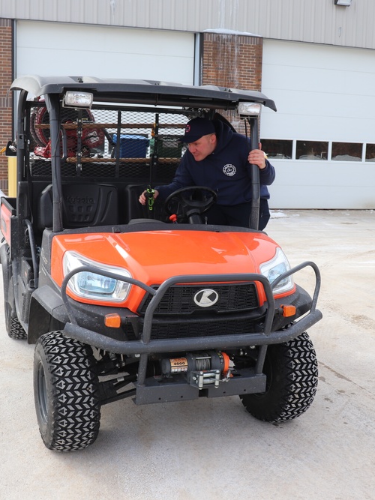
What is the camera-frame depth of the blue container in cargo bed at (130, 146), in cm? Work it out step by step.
Edges: (112, 141), (149, 141)
True span across the view ≈ 28.7 cm
Apparent span = 149 − 112 = 37 px
Focal length ≈ 640 px
Depth = focal length × true span / apparent span = 640 × 28.7 / 37 = 496.4 cm
